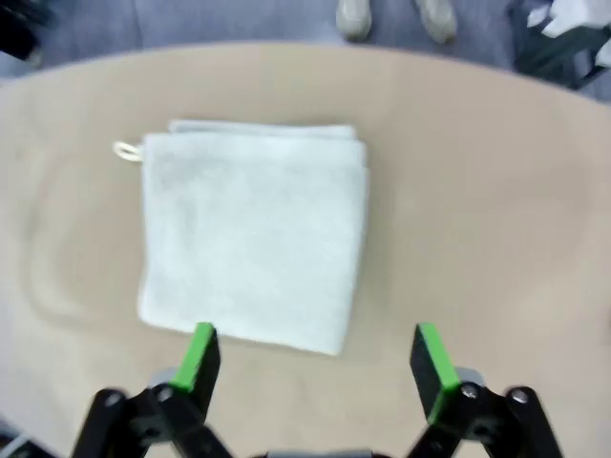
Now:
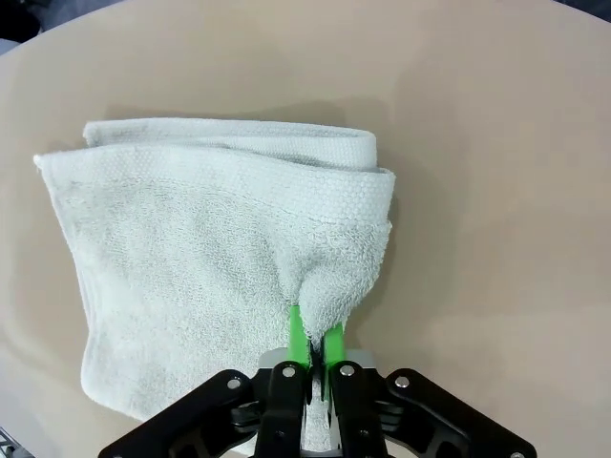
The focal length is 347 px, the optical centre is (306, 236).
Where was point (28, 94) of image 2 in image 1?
[106, 94]
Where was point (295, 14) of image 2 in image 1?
[315, 67]
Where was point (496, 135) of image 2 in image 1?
[425, 135]
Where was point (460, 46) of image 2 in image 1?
[406, 87]
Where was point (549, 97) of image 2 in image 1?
[457, 114]
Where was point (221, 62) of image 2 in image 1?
[270, 90]
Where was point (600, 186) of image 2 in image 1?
[493, 163]
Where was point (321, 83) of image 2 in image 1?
[329, 106]
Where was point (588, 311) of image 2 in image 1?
[497, 242]
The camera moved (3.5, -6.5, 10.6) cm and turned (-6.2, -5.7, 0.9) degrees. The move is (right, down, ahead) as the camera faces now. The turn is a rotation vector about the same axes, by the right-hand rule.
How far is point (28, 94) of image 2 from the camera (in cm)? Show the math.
Same point in image 1: (106, 94)
Lens distortion: too large to triangulate
Estimated depth: about 18.4 cm
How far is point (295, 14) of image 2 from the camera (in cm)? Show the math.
Same point in image 1: (315, 67)
Lens distortion: too large to triangulate
Estimated depth: about 13.6 cm
